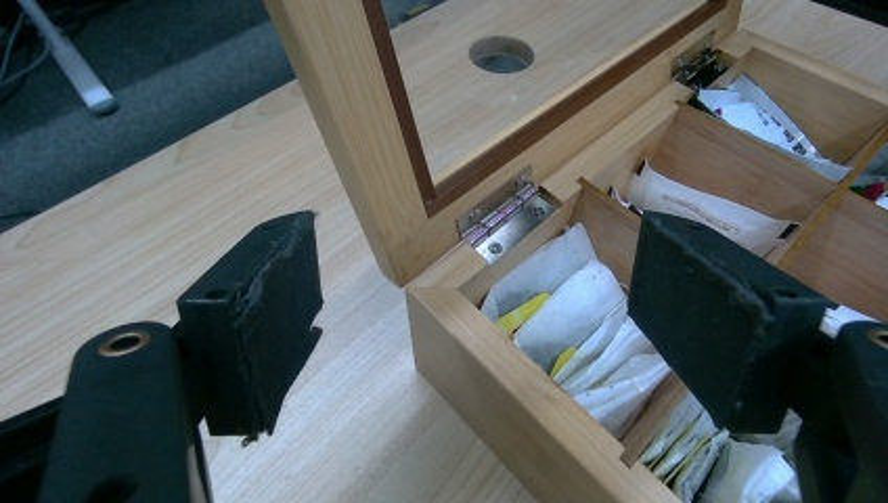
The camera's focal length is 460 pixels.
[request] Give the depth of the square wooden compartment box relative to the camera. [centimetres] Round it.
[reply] 30
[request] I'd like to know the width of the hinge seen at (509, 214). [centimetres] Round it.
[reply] 2
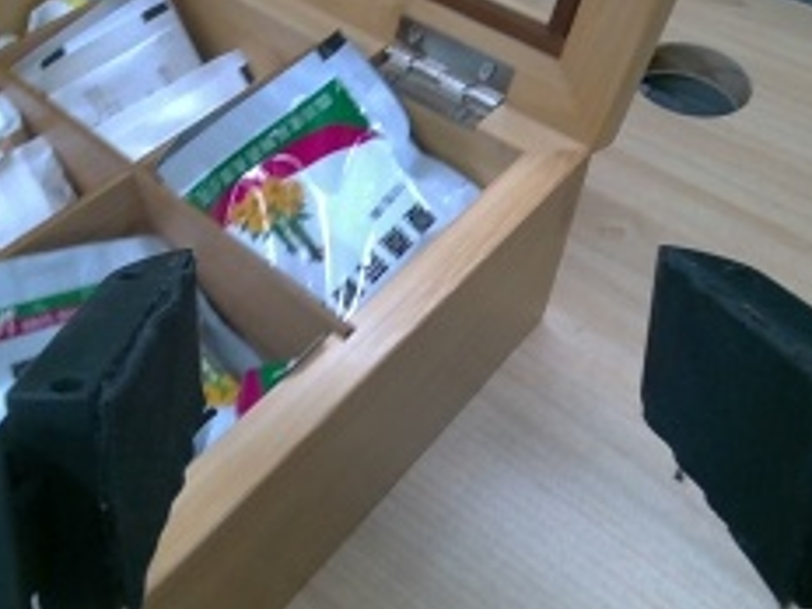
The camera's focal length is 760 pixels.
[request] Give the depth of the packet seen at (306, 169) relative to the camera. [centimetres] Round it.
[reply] 20
